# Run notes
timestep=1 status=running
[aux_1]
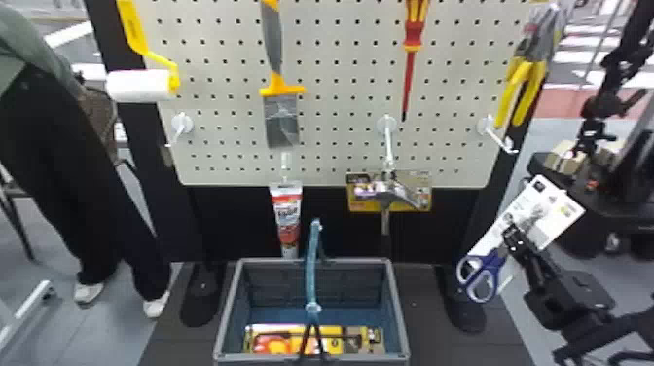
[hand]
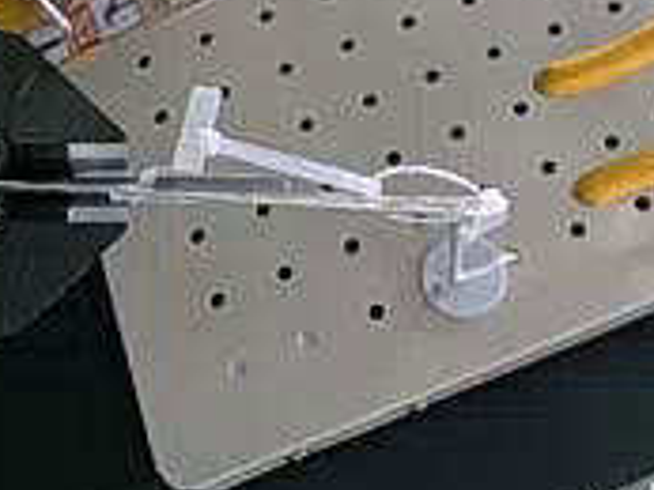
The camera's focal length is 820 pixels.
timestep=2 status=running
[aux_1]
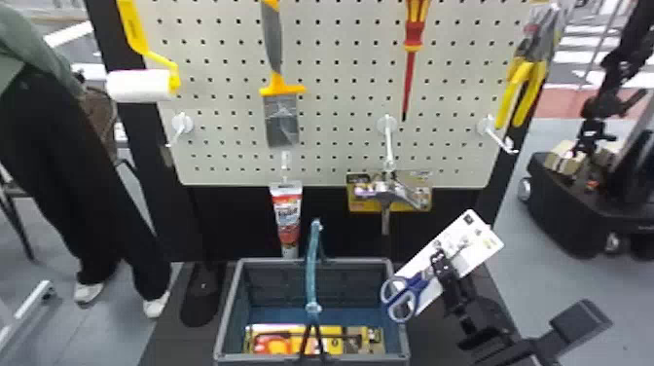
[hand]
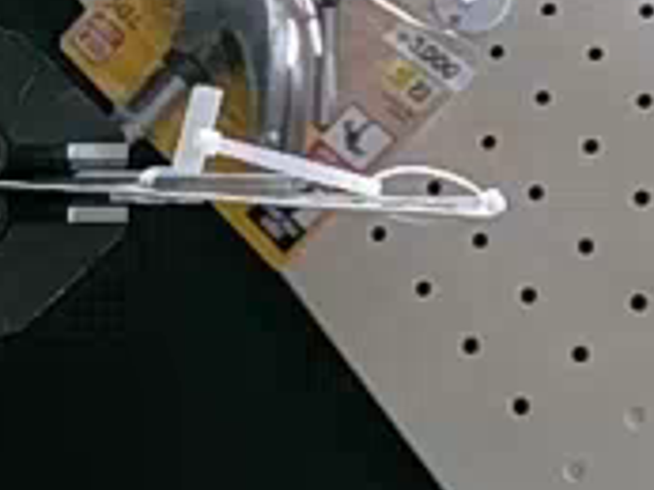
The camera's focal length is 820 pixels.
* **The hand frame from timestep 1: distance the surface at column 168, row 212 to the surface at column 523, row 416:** 0.170 meters
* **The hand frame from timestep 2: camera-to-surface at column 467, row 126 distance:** 0.332 meters
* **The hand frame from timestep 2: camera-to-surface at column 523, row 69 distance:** 0.330 meters
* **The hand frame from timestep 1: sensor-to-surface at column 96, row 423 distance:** 0.346 meters
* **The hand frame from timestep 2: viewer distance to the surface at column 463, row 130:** 0.332 meters
